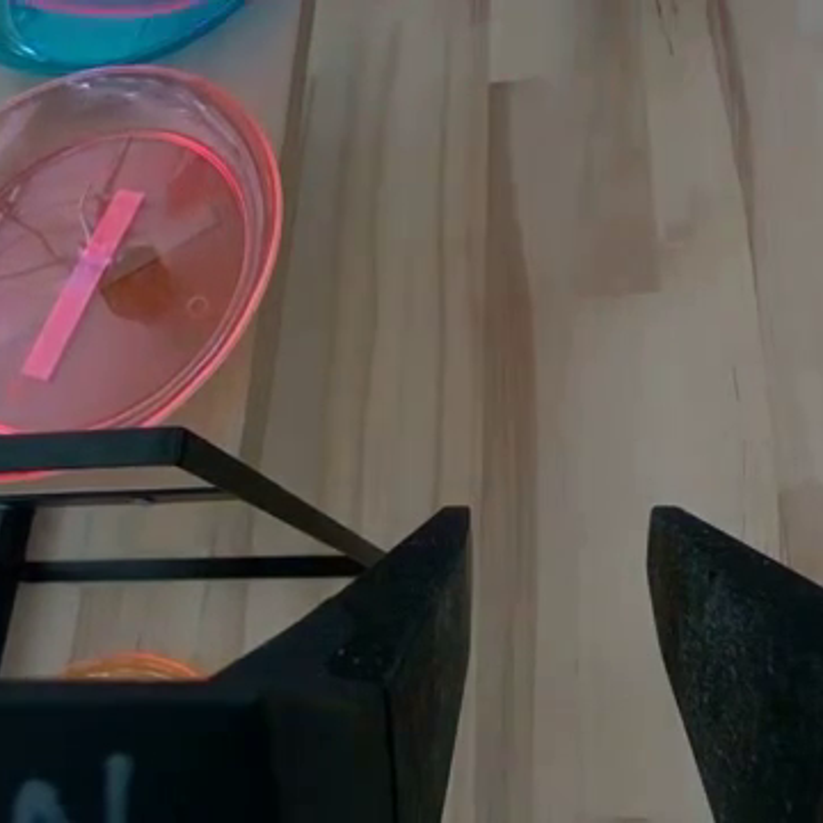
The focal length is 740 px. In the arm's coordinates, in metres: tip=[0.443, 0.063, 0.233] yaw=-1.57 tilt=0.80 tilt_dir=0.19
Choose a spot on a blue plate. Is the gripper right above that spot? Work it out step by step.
Blue plate: at (40, 35)
Where the gripper would land: (635, 688)
Gap right in the image ≈ -0.208 m
Gap up in the image ≈ 0.231 m
Image right, in the arm's axes = (cos(yaw), sin(yaw)) = (cos(-1.57), sin(-1.57)) = (0.001, -1.000)
Image up, in the arm's axes = (-sin(yaw), cos(yaw)) = (1.000, 0.001)
Move = gap right * image right + gap up * image up = -0.208 * (0.001, -1.000) + 0.231 * (1.000, 0.001) = (0.231, 0.208) m
New position = tip + move = (0.443, 0.063) + (0.231, 0.208) = (0.674, 0.271) m
Length of the move = sqrt(0.231^2 + 0.208^2) = 0.311 m
Lined up (within 0.02 m)? 0.311 >= 0.02, so no
